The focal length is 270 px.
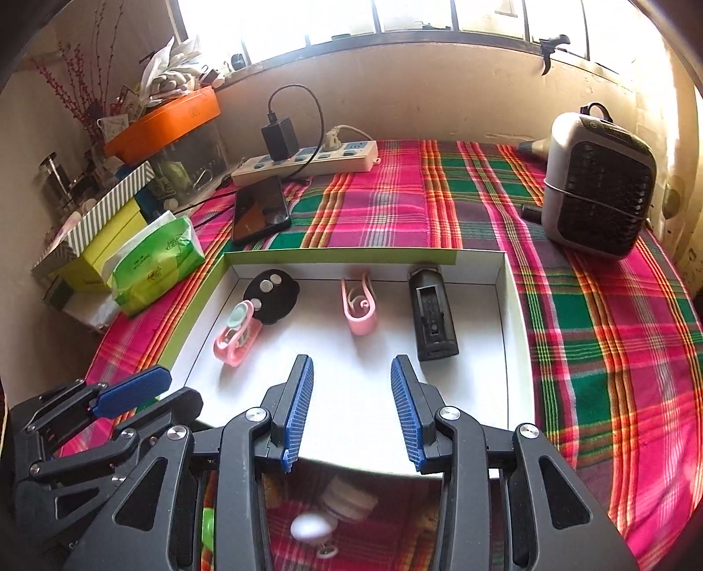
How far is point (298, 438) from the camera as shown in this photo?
0.263 feet

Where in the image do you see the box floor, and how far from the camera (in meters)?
(351, 409), 0.156 meters

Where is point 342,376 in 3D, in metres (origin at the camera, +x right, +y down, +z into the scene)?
(-0.005, 0.053, 0.172)

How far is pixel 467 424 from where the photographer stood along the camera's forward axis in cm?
7.1

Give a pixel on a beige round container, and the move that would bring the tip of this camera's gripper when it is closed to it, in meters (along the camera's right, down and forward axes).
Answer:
[349,500], offset (-0.001, 0.062, -0.028)

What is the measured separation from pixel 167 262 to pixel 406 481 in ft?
1.01

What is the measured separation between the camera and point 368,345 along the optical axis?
183 mm

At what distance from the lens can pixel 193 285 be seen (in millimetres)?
271

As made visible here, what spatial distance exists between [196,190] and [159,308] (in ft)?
1.09

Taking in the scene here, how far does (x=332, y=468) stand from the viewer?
0.11 meters

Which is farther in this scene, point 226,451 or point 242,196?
point 242,196

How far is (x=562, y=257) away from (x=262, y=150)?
0.59m

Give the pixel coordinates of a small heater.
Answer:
[597,184]

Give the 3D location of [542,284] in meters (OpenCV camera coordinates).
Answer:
(0.162, -0.009, 0.185)

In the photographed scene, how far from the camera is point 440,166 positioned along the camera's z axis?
1.134 ft

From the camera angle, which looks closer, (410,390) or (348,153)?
(410,390)

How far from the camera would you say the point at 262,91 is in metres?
0.42

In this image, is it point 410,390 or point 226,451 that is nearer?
point 226,451

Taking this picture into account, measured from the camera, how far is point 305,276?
22.9cm

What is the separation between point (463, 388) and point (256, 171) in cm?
43.3
